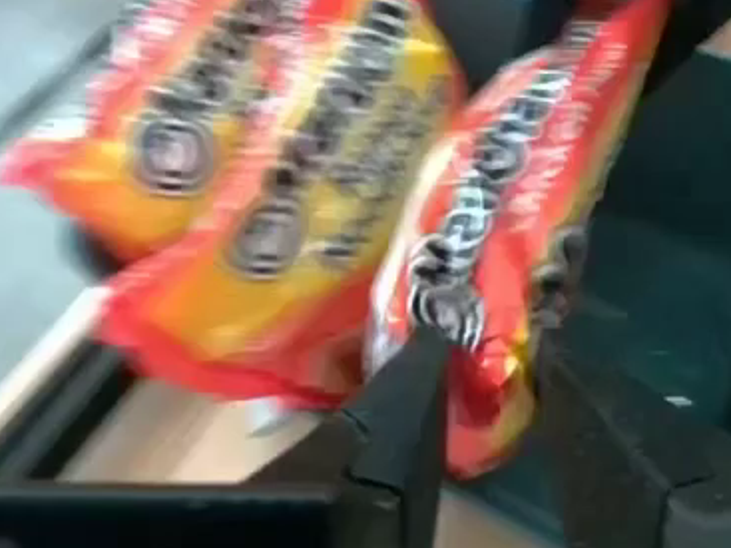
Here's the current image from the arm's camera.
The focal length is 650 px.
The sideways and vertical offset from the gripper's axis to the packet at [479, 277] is 0.1 inches to the left and 0.5 inches up.
